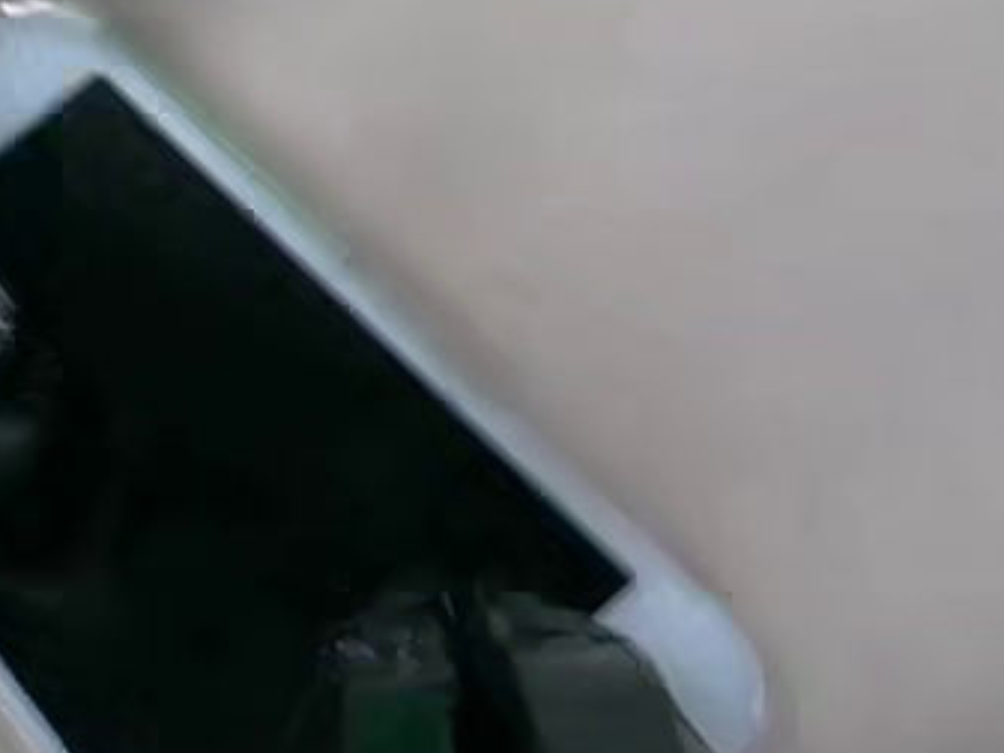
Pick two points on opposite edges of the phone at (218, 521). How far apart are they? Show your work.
Actual size ≈ 5.6 cm
Edges: (17, 735), (407, 323)
Size in the image = √((407 − 17)² + (735 − 323)²) = 567 px
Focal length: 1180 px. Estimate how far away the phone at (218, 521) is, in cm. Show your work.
Distance = focal length × actual size ÷ size in the image = 1180 × 5.6 ÷ 567 = 11.7 cm
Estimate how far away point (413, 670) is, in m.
0.07
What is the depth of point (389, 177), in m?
0.13
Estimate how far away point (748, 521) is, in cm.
11.0
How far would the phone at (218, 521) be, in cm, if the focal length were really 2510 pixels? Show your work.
Distance = focal length × actual size ÷ size in the image = 2510 × 5.6 ÷ 567 = 24.8 cm
